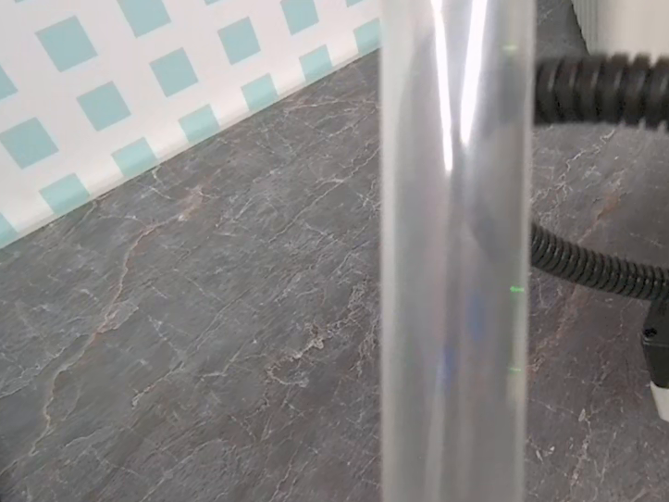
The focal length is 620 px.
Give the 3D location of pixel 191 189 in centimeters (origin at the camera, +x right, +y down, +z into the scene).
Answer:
(-10.4, -4.3, 50.9)

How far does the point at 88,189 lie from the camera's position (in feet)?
1.87

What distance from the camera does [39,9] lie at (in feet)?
1.61

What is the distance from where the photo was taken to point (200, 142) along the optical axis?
0.59 m

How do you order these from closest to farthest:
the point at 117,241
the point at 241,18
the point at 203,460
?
1. the point at 203,460
2. the point at 117,241
3. the point at 241,18

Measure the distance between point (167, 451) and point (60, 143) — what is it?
11.31 inches

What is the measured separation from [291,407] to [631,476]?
0.18 metres

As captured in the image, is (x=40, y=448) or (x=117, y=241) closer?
(x=40, y=448)

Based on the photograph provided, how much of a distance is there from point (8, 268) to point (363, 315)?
0.901 ft

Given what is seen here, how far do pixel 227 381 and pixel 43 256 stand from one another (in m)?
0.20

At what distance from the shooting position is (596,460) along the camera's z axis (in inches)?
11.13

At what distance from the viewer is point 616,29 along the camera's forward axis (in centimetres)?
42.3

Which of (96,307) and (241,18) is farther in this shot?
(241,18)

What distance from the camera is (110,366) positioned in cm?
40.9

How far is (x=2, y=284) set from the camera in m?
0.49

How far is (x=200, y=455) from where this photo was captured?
350 millimetres

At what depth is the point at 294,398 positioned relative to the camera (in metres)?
0.36

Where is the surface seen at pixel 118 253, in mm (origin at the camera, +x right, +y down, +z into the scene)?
(-147, 3, 479)

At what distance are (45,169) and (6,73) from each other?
0.07 m

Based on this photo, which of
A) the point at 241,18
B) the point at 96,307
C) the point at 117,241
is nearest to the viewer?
the point at 96,307

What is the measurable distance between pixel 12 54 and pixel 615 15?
42.9cm

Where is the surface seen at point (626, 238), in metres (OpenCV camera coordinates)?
(0.186, -0.008, 0.367)

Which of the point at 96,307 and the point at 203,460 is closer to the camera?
the point at 203,460
